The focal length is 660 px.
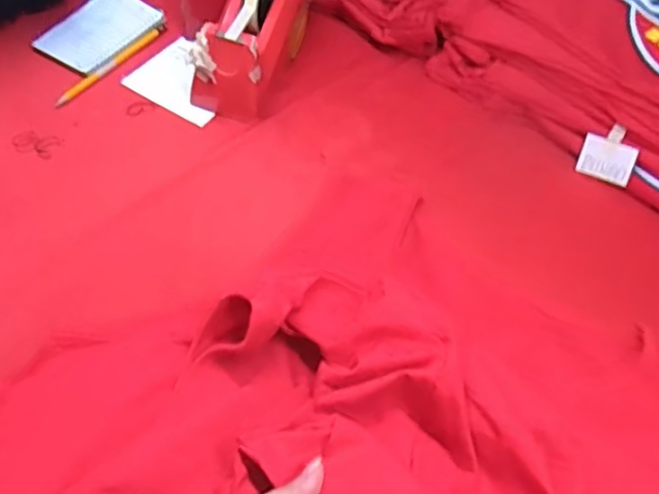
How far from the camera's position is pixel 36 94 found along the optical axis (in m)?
0.687

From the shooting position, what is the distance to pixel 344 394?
1.531 ft

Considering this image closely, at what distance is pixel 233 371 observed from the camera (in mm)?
499

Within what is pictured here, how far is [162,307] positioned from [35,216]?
0.158 meters

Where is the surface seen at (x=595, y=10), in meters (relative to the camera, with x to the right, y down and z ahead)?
(0.274, -0.244, 0.692)

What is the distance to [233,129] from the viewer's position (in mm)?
698

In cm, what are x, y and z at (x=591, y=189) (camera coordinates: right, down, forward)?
(27.5, -6.1, 70.6)

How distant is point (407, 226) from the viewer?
2.090 ft

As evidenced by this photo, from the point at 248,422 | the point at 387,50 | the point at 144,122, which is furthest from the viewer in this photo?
the point at 387,50

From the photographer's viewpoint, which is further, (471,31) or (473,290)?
(471,31)

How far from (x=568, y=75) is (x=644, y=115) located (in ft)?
0.280

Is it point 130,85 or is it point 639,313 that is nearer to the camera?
point 639,313

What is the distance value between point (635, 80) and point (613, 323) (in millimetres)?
253

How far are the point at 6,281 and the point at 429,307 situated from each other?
1.143 feet

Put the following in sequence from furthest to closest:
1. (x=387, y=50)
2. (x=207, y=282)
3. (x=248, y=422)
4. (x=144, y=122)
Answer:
(x=387, y=50) → (x=144, y=122) → (x=207, y=282) → (x=248, y=422)

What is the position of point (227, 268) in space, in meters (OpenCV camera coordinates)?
(-0.091, 0.019, 0.578)

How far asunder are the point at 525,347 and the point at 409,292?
0.416 ft

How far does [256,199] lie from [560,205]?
31.2cm

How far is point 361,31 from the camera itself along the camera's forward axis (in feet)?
2.625

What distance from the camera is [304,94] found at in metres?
0.737

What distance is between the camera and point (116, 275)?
0.562 m

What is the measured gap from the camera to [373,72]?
782 mm

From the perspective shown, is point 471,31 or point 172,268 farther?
point 471,31
